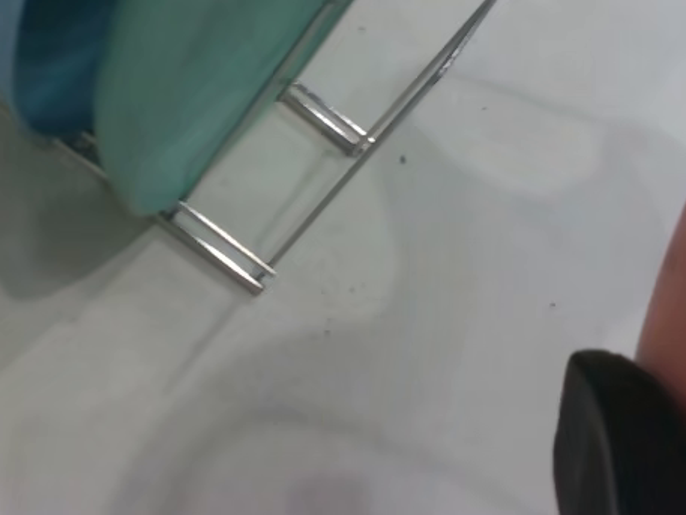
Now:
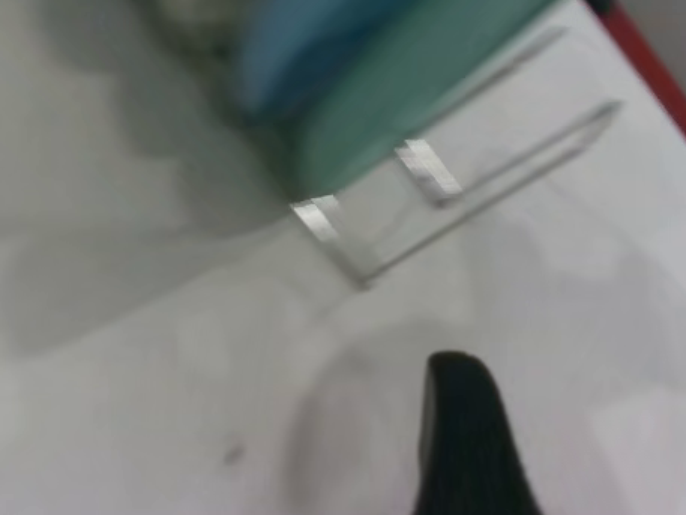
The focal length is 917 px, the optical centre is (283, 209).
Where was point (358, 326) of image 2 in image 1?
[261, 333]
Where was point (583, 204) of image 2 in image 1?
[544, 88]
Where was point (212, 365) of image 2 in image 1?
[63, 449]
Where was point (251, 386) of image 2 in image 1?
[122, 457]
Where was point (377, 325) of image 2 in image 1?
[287, 322]
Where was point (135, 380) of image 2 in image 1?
out of view
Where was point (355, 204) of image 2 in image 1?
[238, 185]
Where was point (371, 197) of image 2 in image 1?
[259, 169]
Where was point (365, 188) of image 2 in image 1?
[250, 160]
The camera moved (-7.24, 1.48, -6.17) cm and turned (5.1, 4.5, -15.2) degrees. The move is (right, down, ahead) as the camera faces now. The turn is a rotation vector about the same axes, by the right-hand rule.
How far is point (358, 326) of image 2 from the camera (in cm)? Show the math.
In image 1: (261, 333)
Lens distortion: small
Without the rotation = (261, 333) rotated by (-5.1, -4.5, 15.2) degrees = (145, 397)
Disparity in x = 145 - 358 = -213 px
Pixels from centre = 145 - 283 = -138 px
Depth = (focal length * move right - pixels from centre * move ahead) / disparity = (917 * (-7.24) - (-138) * (-6.17)) / (-213) = (-6639.08 - 851.46) / (-213) = -7490.54 / (-213) = 35.2 cm
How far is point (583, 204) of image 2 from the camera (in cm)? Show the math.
In image 1: (544, 88)
Lens distortion: small
Without the rotation = (544, 88) rotated by (-5.1, -4.5, 15.2) degrees = (479, 232)
Disparity in x = 479 - 583 = -104 px
Pixels from centre = 479 - 283 = 196 px
Depth = (focal length * move right - pixels from centre * move ahead) / disparity = (917 * (-7.24) - 196 * (-6.17)) / (-104) = (-6639.08 - (-1209.32)) / (-104) = -5429.76 / (-104) = 52.2 cm
